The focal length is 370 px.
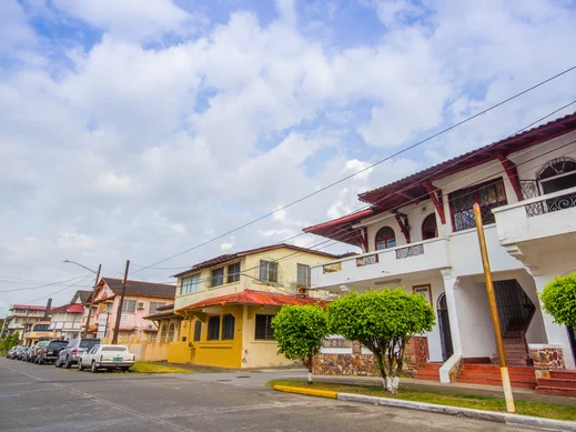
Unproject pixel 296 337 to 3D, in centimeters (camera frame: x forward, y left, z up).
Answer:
(1311, -33, -432)

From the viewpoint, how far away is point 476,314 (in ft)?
46.6

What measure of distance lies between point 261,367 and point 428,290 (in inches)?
522

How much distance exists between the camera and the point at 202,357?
27.7 m

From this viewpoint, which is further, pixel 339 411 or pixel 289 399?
pixel 289 399

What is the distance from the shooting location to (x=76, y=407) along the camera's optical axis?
28.9 feet

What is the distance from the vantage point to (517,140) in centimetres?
1218

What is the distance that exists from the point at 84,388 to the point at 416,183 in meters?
14.3

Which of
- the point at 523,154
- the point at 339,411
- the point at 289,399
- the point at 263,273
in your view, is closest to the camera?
the point at 339,411

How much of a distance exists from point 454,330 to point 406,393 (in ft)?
14.0

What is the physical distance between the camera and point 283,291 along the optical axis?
27206mm

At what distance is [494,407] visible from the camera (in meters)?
7.87

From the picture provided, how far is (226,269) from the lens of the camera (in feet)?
91.4

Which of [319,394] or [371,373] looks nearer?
[319,394]

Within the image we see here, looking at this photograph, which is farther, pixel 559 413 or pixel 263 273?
pixel 263 273

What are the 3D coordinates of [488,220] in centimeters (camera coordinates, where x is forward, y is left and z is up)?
(1368, -762, -18)

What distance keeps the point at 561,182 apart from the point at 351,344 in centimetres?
1028

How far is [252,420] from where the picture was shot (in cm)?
714

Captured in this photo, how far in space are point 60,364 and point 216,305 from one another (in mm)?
11913

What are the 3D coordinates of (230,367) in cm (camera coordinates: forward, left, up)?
(2428, 376, -990)

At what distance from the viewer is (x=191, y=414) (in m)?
7.73

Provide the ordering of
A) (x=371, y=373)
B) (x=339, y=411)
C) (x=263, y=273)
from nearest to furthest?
1. (x=339, y=411)
2. (x=371, y=373)
3. (x=263, y=273)

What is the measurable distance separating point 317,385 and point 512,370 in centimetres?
629
